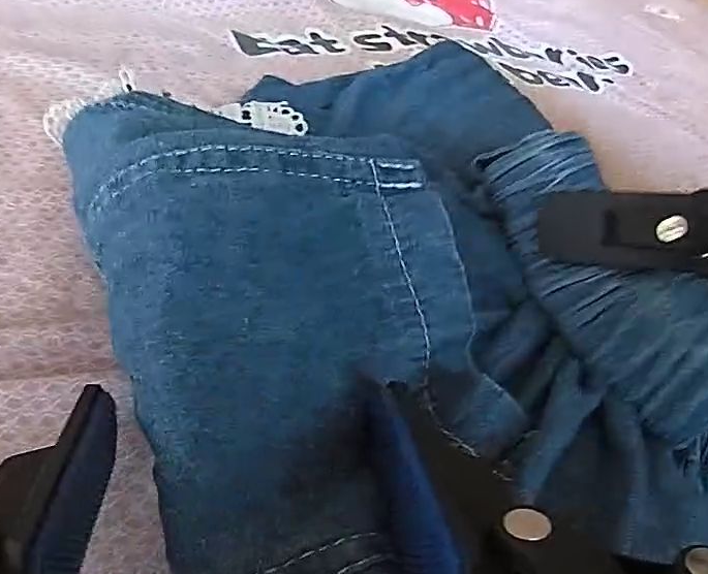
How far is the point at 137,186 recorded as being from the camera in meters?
0.13

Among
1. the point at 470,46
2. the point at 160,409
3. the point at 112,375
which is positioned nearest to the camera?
the point at 160,409

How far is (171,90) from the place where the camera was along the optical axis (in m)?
0.24

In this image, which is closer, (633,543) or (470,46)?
(633,543)

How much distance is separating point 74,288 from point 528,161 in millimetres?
132

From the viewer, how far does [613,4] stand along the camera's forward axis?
44.4 centimetres

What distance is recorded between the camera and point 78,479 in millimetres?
88

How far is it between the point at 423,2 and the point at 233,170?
0.892ft

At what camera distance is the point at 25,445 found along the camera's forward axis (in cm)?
13.0

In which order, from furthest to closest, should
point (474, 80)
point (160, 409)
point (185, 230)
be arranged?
1. point (474, 80)
2. point (185, 230)
3. point (160, 409)

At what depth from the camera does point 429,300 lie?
0.13 meters

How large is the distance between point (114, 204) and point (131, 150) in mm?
16

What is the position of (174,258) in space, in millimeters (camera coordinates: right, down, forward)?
(-35, -5, 121)

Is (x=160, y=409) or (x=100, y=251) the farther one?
(x=100, y=251)

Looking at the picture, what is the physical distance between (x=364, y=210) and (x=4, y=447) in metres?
0.10

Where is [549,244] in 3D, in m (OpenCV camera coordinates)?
(0.050, -0.010, 0.156)

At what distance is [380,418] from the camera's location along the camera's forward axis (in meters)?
0.11

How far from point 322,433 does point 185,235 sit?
4.8 cm

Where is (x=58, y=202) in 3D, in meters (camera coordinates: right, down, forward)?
(-0.095, -0.027, 0.188)

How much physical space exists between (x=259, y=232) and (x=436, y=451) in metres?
0.06

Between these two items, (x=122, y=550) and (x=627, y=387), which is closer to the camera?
(x=122, y=550)

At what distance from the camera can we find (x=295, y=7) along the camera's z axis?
0.31 metres

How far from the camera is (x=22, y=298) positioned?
0.16m
